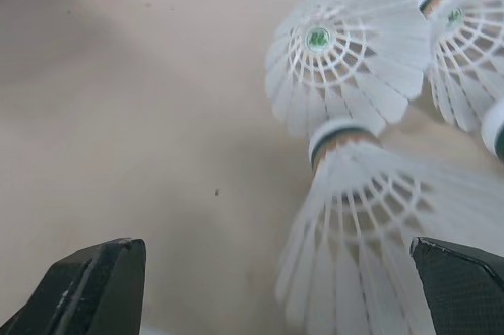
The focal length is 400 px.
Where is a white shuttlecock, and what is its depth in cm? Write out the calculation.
Pixel: (348, 55)
Edge pixels: (266, 58), (429, 54)
Apparent size = sqrt((429 - 266)^2 + (58 - 54)^2) = 163 px
Physical size ≈ 6.8 cm
Depth = focal length * physical size / apparent size = 400 * 6.8 / 163 = 16.7 cm
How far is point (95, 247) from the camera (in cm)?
8.3
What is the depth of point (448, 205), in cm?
12.1
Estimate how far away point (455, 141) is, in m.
0.152
